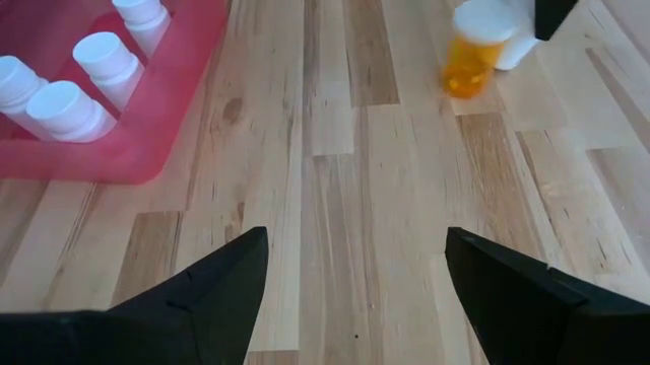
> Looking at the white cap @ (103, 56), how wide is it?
3.5 centimetres
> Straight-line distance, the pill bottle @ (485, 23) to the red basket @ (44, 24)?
44.1 centimetres
